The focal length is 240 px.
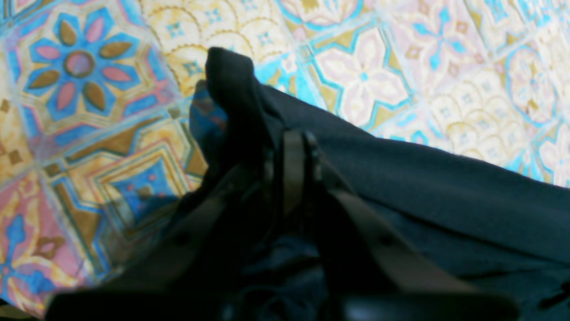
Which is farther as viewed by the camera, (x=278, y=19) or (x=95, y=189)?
(x=278, y=19)

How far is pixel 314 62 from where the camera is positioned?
0.620 feet

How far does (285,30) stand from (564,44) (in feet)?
1.053

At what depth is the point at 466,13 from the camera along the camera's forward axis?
0.757 feet

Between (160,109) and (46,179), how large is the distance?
3.00 inches

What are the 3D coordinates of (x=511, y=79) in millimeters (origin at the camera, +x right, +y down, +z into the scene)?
(220, -83, 237)

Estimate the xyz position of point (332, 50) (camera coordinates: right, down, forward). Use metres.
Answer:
(0.034, -0.090, 0.193)

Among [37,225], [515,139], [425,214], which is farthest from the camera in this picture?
[515,139]

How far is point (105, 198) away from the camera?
14.7 cm

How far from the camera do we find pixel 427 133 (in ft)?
0.680

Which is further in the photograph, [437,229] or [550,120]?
[550,120]

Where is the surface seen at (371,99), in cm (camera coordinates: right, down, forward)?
(6.7, -5.2, 19.8)

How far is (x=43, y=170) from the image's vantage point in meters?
0.141

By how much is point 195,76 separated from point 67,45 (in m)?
0.078

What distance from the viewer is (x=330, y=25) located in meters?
0.195

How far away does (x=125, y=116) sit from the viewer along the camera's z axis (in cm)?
15.4

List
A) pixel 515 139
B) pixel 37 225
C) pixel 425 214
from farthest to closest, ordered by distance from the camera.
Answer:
pixel 515 139 → pixel 425 214 → pixel 37 225

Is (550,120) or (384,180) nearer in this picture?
(384,180)

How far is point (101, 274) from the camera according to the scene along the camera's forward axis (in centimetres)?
14.3

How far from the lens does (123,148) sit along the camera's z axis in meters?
0.152

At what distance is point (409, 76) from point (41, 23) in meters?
0.268

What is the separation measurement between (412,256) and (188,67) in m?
0.171
